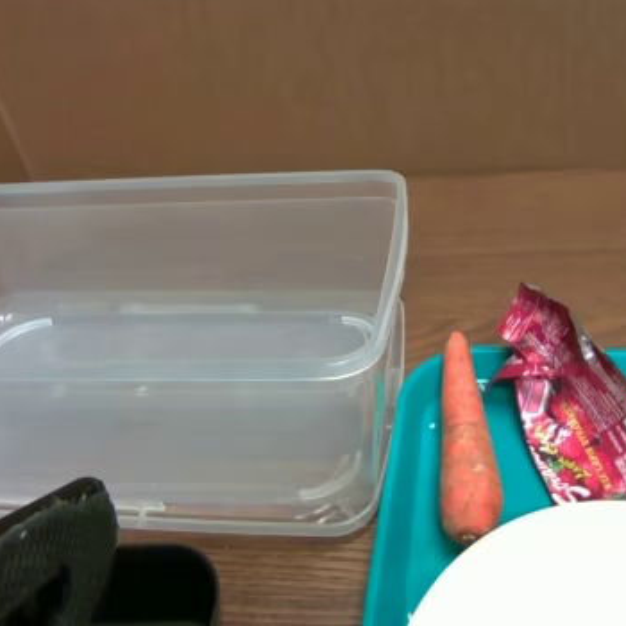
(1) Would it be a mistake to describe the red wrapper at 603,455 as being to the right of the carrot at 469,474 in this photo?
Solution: no
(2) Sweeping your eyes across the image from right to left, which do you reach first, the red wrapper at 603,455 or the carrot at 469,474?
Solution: the red wrapper
